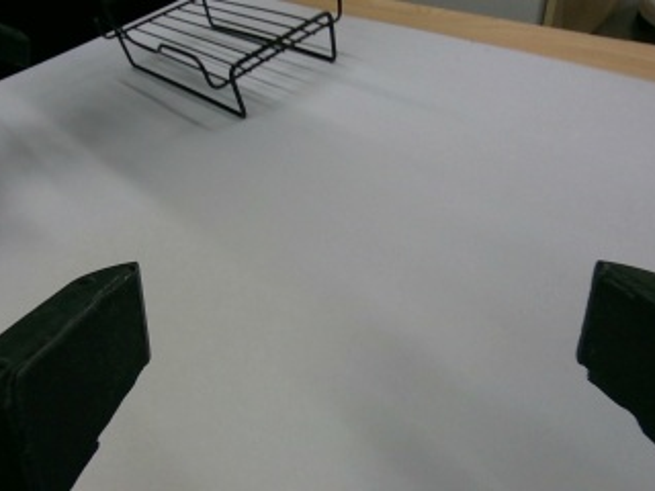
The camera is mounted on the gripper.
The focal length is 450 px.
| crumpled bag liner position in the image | crumpled bag liner not found |
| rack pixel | [226, 39] |
